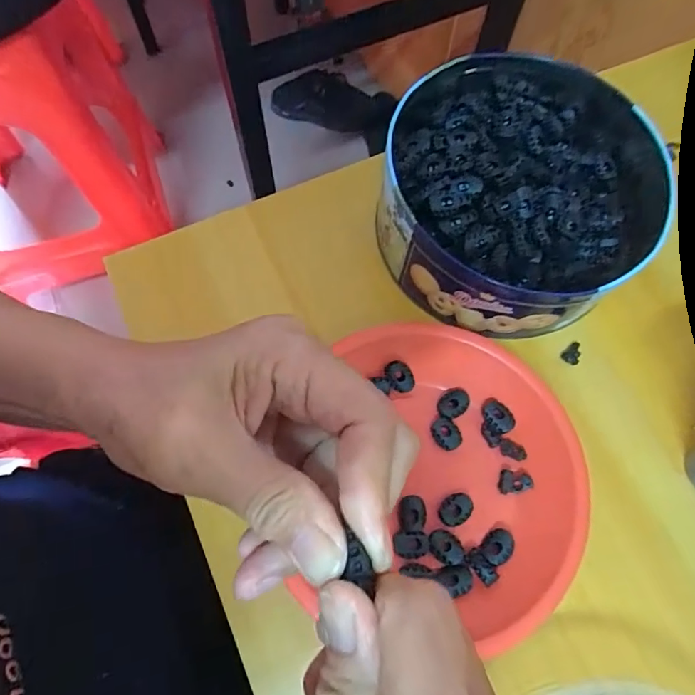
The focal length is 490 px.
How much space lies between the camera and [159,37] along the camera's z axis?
1246mm

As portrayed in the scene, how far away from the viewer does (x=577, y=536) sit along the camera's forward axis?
29.6cm

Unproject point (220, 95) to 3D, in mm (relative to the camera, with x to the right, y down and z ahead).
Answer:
(-348, -691, 1354)

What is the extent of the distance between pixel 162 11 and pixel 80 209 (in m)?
0.527

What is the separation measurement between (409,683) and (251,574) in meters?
0.063

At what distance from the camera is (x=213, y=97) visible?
4.410 ft

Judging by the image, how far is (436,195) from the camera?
330 mm

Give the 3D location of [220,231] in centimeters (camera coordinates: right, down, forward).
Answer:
(-10.3, -9.4, 40.0)

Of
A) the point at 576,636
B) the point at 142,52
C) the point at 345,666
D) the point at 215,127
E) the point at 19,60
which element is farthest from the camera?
the point at 142,52

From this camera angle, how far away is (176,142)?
3.461ft

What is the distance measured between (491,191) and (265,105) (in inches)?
35.53

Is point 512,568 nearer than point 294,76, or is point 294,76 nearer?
point 512,568

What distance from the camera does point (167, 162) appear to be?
3.527 feet

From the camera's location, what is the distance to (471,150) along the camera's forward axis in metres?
0.348

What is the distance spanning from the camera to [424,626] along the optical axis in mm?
131

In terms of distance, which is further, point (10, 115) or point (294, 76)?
point (294, 76)

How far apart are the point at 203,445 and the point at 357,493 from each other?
0.049m

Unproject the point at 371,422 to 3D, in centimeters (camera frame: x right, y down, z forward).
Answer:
(0.7, 2.3, 15.1)

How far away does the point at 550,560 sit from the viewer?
29.2cm

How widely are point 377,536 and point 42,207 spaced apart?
4.160ft

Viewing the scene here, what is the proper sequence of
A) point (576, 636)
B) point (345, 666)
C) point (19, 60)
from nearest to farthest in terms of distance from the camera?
1. point (345, 666)
2. point (576, 636)
3. point (19, 60)

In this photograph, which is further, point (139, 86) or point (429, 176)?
point (139, 86)

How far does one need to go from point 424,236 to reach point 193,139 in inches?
35.97
